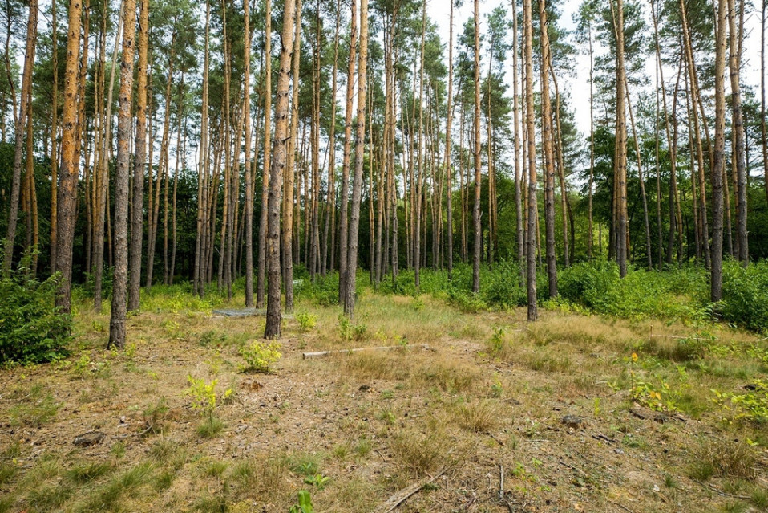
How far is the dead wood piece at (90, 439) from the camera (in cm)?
326.1
